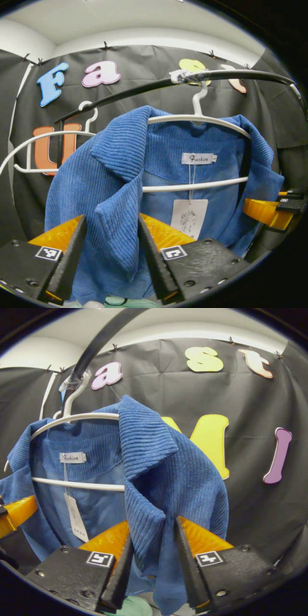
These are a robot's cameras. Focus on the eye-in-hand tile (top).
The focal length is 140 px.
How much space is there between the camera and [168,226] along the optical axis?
0.350 feet

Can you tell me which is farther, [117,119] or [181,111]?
[181,111]

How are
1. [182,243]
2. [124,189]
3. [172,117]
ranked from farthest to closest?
[172,117] → [124,189] → [182,243]

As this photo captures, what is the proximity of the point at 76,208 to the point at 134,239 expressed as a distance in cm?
6.9

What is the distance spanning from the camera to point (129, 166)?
0.115 metres

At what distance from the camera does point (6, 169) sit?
38.5 centimetres

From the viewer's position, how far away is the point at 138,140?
122mm

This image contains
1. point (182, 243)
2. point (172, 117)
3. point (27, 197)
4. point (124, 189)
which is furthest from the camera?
point (27, 197)

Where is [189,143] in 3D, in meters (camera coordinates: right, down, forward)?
(0.046, -0.015, 0.170)

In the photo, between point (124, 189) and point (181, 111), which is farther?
point (181, 111)

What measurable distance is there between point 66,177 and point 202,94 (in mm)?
211

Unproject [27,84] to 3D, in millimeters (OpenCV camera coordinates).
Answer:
(-752, -546, 481)

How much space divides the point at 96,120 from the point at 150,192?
53.9 cm

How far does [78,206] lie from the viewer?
0.370ft

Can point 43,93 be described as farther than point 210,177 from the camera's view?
Yes

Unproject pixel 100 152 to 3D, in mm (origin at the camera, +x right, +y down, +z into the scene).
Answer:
(-46, -1, 111)

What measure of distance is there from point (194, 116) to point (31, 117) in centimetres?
81.5

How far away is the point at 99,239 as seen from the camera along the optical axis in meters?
0.107

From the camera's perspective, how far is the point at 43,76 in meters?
0.516

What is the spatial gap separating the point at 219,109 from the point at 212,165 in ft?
1.995

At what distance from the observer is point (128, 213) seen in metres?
0.100

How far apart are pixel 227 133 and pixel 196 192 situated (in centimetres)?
10.3

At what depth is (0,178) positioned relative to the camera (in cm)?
34.4
